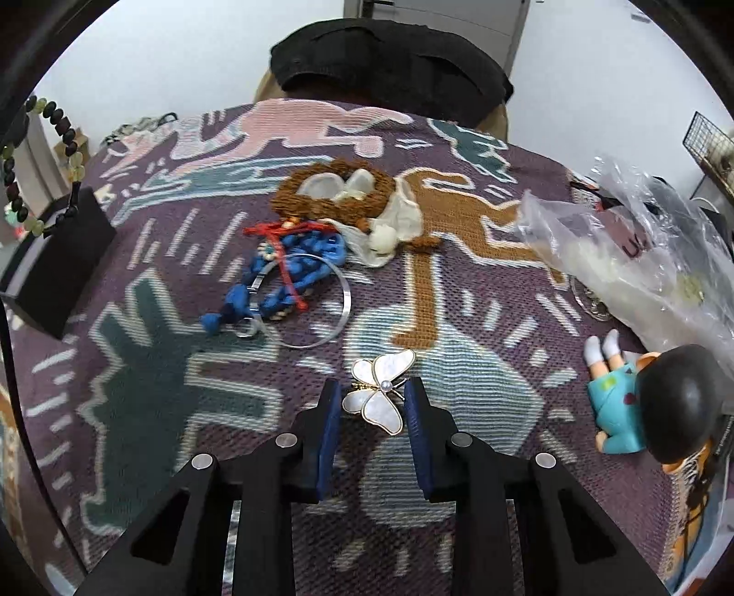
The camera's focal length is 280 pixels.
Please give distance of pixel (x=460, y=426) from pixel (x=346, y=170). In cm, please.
19.6
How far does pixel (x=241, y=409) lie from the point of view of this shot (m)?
0.120
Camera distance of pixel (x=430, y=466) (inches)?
2.7
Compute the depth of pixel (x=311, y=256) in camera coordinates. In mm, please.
148
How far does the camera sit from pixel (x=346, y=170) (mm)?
203
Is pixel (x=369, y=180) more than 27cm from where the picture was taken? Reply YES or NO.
NO.
